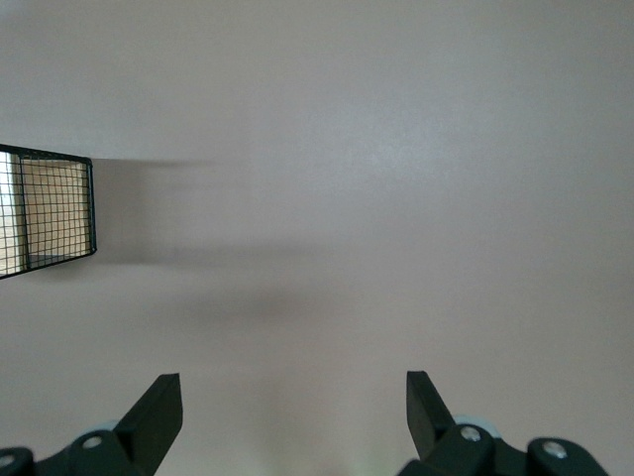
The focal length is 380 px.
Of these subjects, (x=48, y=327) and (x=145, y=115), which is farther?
(x=48, y=327)

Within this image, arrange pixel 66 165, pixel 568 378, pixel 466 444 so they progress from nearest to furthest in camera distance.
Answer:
pixel 466 444, pixel 66 165, pixel 568 378

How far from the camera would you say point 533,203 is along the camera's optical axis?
608 mm

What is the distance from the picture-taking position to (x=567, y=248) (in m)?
0.616

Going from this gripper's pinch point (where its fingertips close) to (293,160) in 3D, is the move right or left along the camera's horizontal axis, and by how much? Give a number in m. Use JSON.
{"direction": "left", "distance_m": 0.030}

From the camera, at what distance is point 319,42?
1.923 feet

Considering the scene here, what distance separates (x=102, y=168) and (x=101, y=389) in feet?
1.264

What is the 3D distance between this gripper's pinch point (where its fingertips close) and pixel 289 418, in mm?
567

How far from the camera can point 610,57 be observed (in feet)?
1.889

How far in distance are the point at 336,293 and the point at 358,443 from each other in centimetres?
27.7

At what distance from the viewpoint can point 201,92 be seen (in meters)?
0.601

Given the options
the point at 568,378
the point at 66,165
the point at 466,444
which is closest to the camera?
the point at 466,444

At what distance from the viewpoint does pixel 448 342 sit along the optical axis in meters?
0.642

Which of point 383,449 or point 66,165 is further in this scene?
point 383,449

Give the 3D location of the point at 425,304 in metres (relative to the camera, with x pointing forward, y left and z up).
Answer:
(0.635, -0.176, -0.108)

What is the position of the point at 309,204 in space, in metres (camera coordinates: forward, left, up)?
(0.619, 0.016, 0.056)

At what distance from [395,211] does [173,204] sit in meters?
0.361

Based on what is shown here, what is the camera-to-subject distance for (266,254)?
631 millimetres

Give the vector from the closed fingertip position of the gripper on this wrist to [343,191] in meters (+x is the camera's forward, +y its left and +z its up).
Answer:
(0.451, -0.049, 0.136)

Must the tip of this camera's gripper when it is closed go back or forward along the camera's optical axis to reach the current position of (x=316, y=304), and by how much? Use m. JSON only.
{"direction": "forward", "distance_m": 0.476}

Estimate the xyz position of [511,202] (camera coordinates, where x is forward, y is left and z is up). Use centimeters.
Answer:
(60.9, -30.7, 5.9)

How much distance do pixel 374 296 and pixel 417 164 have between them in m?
0.224

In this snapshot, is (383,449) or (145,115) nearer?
(145,115)

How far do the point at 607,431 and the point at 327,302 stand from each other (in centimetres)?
53.4

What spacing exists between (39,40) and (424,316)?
0.758 metres

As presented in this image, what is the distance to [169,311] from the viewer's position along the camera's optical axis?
649 millimetres

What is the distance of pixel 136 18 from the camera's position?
0.589 metres
